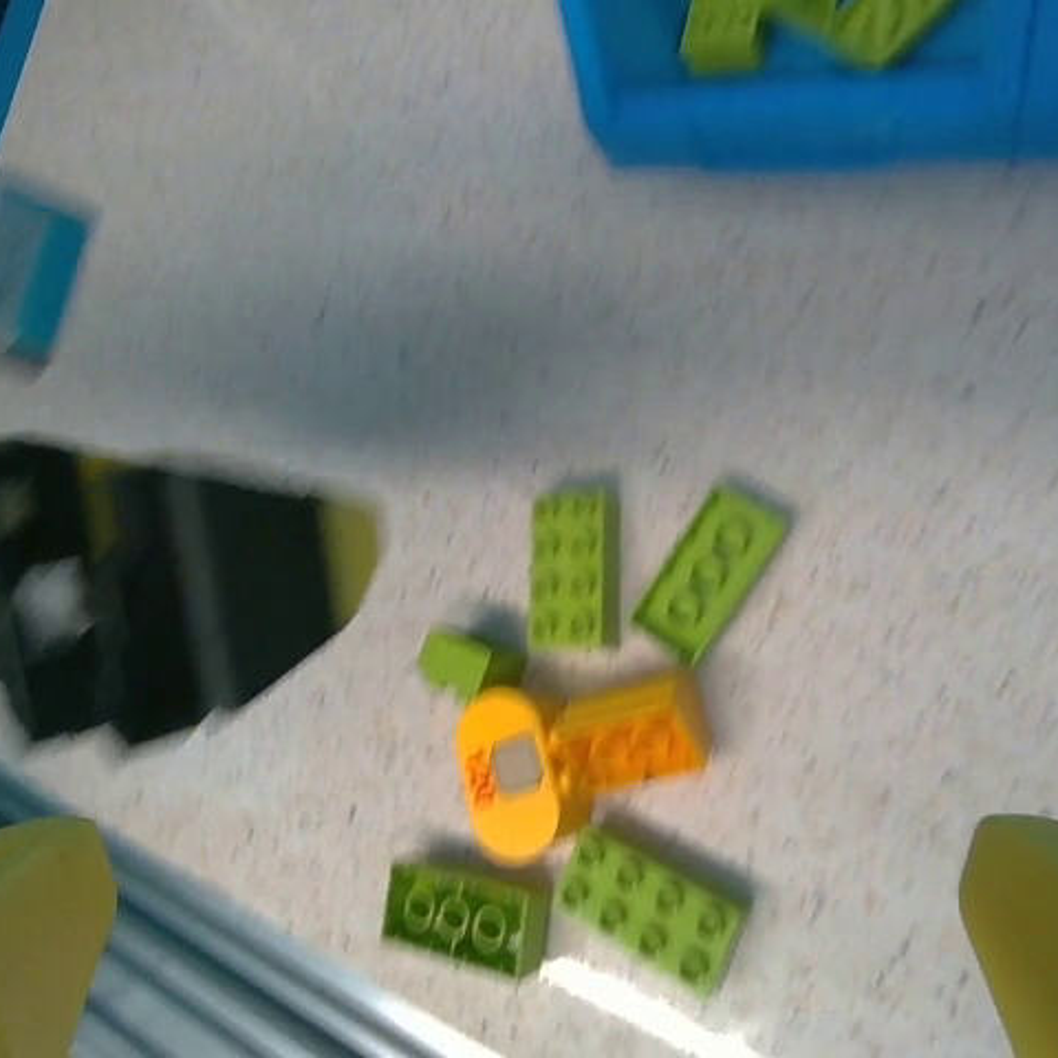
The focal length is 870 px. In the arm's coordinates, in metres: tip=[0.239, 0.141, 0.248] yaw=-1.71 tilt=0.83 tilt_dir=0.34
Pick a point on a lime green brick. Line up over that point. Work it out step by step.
Lime green brick: pixel (642, 902)
Where the gripper would land: (844, 790)
Gap right in the image ≈ -0.070 m
Gap up in the image ≈ -0.037 m
Image right, in the arm's axes = (cos(yaw), sin(yaw)) = (cos(-1.71), sin(-1.71)) = (-0.139, -0.990)
Image up, in the arm's axes = (-sin(yaw), cos(yaw)) = (0.990, -0.139)
Move = gap right × image right + gap up × image up = -0.070 × (-0.139, -0.990) + (-0.037) × (0.990, -0.139) = (-0.027, 0.074) m
New position = tip + move = (0.239, 0.141) + (-0.027, 0.074) = (0.212, 0.215) m
Length of the move = √((-0.027)² + 0.074²) = 0.079 m
Lined up already (within 0.02 m)? 0.079 ≥ 0.02, so no
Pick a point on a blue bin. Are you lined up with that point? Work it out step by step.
Blue bin: pixel (1015, 78)
Where the gripper would land: (844, 790)
Gap right in the image ≈ 0.080 m
Gap up in the image ≈ 0.210 m
Image right, in the arm's axes = (cos(yaw), sin(yaw)) = (cos(-1.71), sin(-1.71)) = (-0.139, -0.990)
Image up, in the arm's axes = (-sin(yaw), cos(yaw)) = (0.990, -0.139)
Move = gap right × image right + gap up × image up = 0.080 × (-0.139, -0.990) + 0.210 × (0.990, -0.139) = (0.197, -0.108) m
New position = tip + move = (0.239, 0.141) + (0.197, -0.108) = (0.436, 0.033) m
Length of the move = √(0.197² + (-0.108)²) = 0.225 m
Lined up (within 0.02 m)? 0.225 ≥ 0.02, so no
